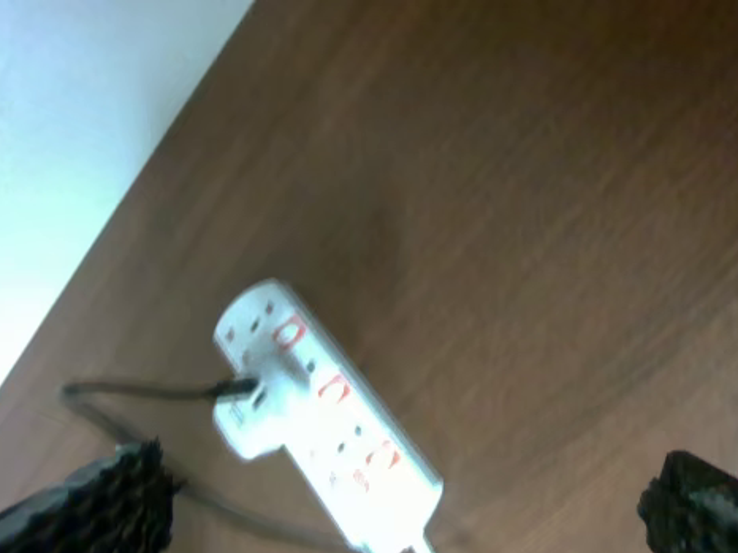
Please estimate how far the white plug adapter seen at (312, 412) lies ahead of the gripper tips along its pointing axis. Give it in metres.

0.202

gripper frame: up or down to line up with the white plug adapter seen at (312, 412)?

down

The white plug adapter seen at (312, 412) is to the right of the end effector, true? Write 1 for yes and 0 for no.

0

